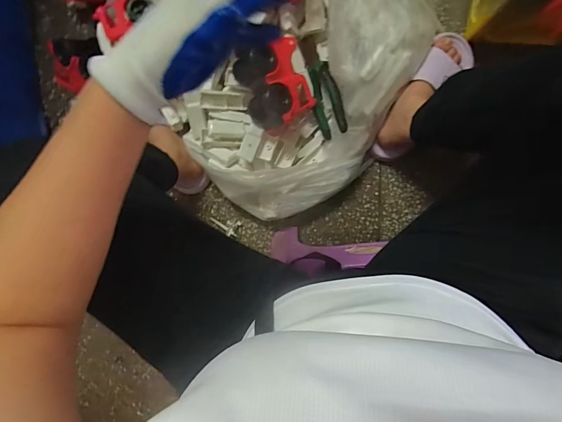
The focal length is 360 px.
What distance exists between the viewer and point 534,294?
37.5 cm

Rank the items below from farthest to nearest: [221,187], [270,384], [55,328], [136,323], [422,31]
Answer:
1. [221,187]
2. [422,31]
3. [136,323]
4. [55,328]
5. [270,384]

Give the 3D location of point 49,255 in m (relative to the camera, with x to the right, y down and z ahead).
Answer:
(-0.157, 0.030, 0.244)

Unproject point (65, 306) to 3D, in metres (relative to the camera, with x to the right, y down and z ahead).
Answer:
(-0.150, 0.067, 0.251)

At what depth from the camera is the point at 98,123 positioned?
0.242 metres

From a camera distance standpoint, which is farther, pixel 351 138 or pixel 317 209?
pixel 317 209

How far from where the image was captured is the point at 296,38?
2.093ft

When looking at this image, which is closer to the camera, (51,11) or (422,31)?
(422,31)

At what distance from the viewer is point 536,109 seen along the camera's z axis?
0.371m

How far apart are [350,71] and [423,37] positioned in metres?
0.136

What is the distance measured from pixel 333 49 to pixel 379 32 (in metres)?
0.077

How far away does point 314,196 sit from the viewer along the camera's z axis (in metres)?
0.687

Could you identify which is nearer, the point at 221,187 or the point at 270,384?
the point at 270,384

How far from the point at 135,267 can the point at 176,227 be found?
0.064 m

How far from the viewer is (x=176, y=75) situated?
9.62 inches

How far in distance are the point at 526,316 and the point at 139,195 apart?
0.437 metres

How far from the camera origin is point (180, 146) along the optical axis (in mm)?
680

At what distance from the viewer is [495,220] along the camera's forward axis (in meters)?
0.405

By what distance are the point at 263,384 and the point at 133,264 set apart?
0.275m

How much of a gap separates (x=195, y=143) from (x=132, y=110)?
467 mm

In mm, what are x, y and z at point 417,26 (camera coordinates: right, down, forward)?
(222, -299, 587)

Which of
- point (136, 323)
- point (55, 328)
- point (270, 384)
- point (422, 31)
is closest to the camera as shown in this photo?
point (270, 384)

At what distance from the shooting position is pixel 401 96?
0.622 m
